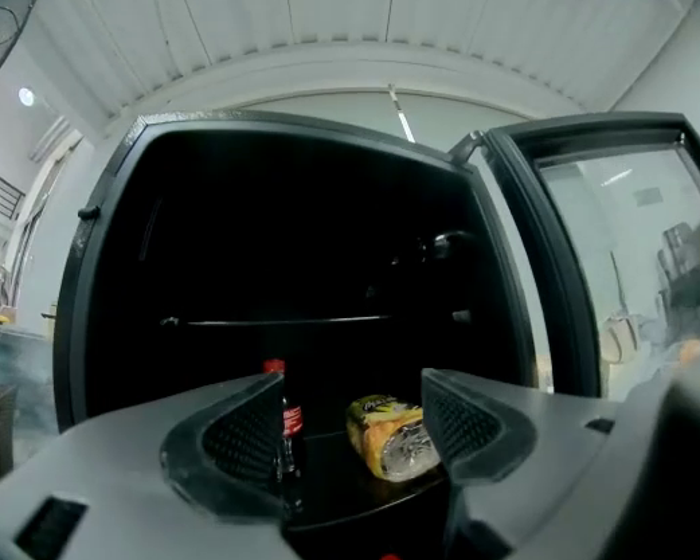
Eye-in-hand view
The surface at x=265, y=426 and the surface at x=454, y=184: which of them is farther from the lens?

The surface at x=454, y=184

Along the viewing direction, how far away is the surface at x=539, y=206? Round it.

5 in

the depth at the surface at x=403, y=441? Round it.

7 in

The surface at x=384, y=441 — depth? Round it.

8 in

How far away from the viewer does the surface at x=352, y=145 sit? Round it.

6 in

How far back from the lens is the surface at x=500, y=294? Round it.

7 in

